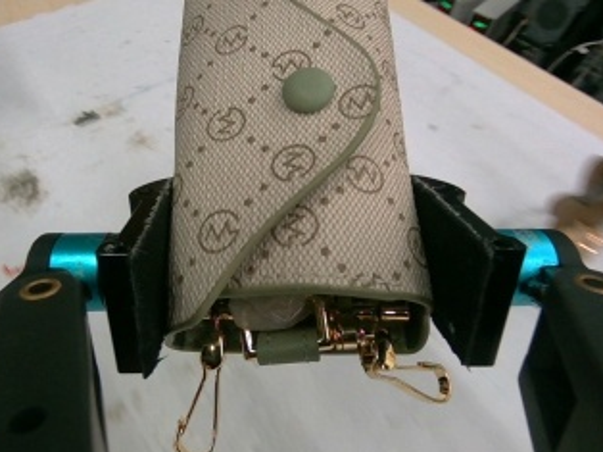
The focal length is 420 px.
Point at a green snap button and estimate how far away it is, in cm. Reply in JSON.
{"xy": [308, 91], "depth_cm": 8.8}
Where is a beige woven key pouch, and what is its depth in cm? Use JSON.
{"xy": [294, 164], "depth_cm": 8.5}
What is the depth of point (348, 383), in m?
0.184
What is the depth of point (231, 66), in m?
0.096
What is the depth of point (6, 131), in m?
0.267
